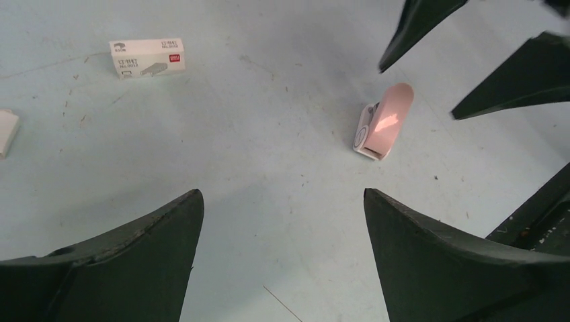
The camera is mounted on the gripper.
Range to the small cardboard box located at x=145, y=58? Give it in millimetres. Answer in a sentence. In this image, the depth of the small cardboard box located at x=145, y=58 is roughly 230 mm.
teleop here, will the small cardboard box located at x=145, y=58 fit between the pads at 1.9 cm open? no
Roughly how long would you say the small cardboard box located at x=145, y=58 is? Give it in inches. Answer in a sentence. The actual length of the small cardboard box located at x=145, y=58 is close to 2.1 in.
